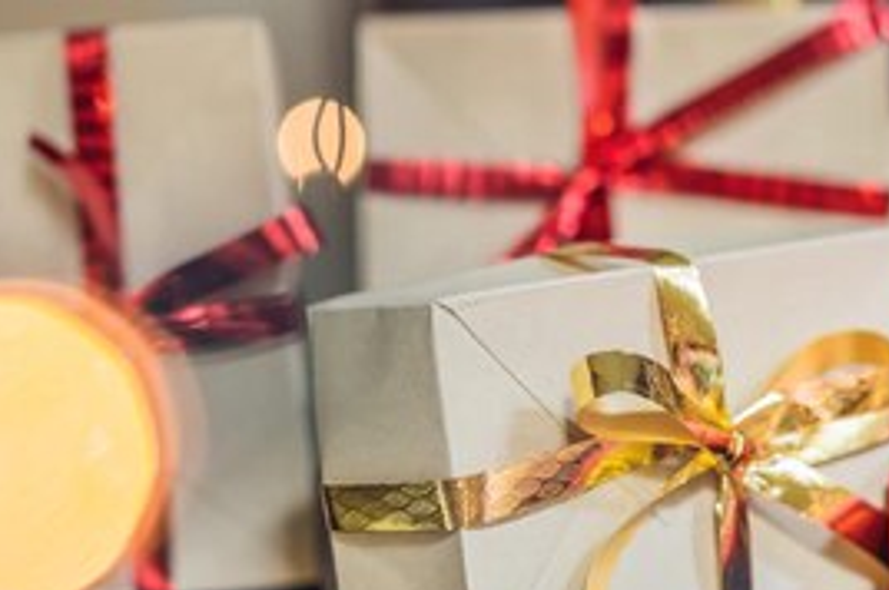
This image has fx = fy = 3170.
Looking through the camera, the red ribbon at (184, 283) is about 106.0 centimeters away.
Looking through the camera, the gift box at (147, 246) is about 106.5 centimeters away.
